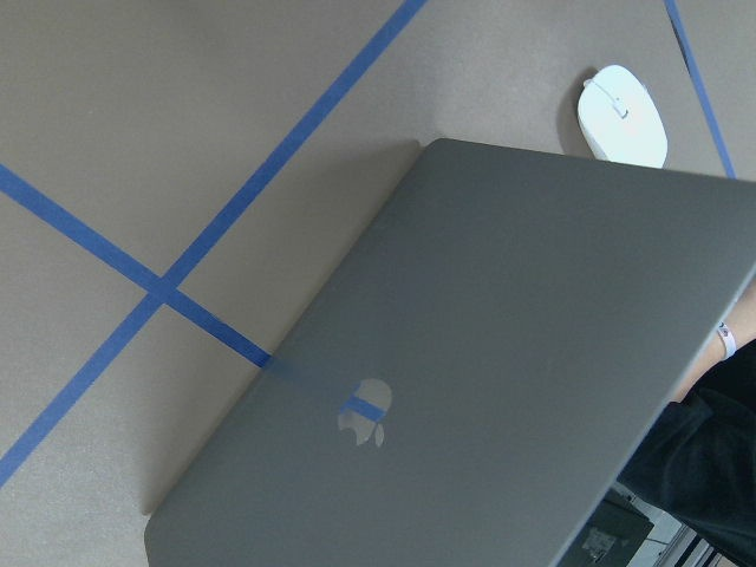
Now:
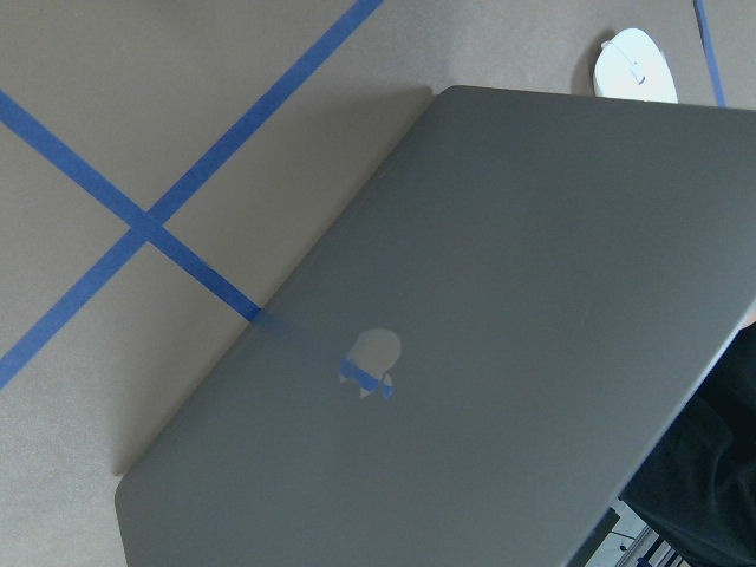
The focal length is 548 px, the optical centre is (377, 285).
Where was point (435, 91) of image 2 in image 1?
[422, 144]
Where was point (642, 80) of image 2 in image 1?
[625, 115]
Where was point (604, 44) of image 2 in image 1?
[586, 82]
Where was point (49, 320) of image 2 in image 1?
[79, 379]
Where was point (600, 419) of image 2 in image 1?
[561, 469]
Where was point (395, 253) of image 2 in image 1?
[387, 303]
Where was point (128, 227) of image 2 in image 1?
[145, 292]
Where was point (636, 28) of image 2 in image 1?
[617, 65]
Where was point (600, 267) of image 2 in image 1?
[564, 323]
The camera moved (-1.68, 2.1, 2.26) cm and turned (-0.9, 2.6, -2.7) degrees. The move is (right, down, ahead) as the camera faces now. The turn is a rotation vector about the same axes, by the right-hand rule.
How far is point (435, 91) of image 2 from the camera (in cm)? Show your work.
In image 1: (422, 144)
Lens distortion: small
Corrected for the turn = (422, 144) rotated by (0.9, -2.6, 2.7) degrees = (404, 137)
Parallax in y = 137 - 91 = 46 px
Pixels from centre = 137 - 285 = -148 px
Depth = (focal length × move down - pixels from centre × move ahead) / parallax = (548 × 2.1 - (-148) × 2.26) / 46 = (1150.8 - (-334.48)) / 46 = 1485.28 / 46 = 32.3 cm
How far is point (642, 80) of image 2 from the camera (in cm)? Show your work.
In image 1: (625, 115)
Lens distortion: small
Corrected for the turn = (625, 115) rotated by (0.9, -2.6, 2.7) degrees = (604, 120)
Parallax in y = 120 - 80 = 40 px
Pixels from centre = 120 - 285 = -165 px
Depth = (focal length × move down - pixels from centre × move ahead) / parallax = (548 × 2.1 - (-165) × 2.26) / 40 = (1150.8 - (-372.9)) / 40 = 1523.7 / 40 = 38.1 cm
